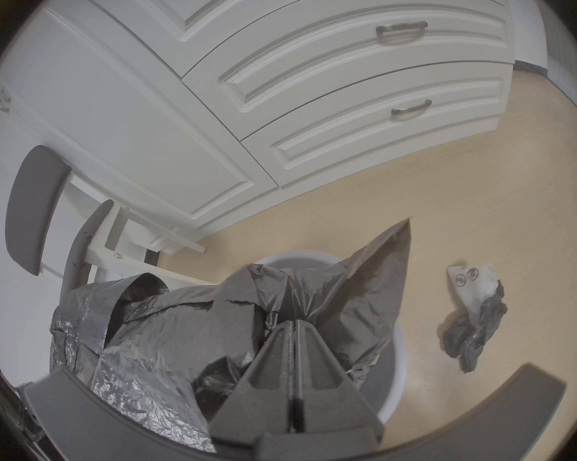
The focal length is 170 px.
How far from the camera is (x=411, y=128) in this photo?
33.0 cm

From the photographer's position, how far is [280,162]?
420mm

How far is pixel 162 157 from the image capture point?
1.142ft

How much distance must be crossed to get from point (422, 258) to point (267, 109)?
455mm

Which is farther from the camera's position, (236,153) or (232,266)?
(232,266)

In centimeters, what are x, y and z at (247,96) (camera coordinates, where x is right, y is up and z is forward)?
(-7.9, 25.7, 26.9)

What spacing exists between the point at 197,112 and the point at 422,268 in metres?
0.575

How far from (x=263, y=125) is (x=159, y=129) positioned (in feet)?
0.775

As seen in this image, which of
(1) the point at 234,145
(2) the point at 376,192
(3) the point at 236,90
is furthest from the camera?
(2) the point at 376,192

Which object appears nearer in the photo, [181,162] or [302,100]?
[302,100]

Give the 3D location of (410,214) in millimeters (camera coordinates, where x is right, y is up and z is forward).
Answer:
(299, 41, 358)

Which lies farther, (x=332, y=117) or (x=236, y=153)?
(x=236, y=153)

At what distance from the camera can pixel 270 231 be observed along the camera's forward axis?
55.1 cm

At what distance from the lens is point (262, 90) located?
10.37 inches

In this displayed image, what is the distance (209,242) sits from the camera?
698 mm

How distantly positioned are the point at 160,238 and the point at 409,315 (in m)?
0.941

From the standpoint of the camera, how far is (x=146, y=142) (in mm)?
301

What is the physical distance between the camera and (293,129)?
342mm

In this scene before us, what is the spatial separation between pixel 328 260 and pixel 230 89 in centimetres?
34.1

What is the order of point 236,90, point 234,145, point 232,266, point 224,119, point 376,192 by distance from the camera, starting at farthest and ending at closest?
point 232,266 > point 376,192 > point 234,145 > point 224,119 > point 236,90

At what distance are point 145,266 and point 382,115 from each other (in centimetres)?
57.0

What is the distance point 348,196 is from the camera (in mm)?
464

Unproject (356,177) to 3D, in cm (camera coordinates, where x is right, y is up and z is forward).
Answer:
(20.3, 15.9, 47.5)
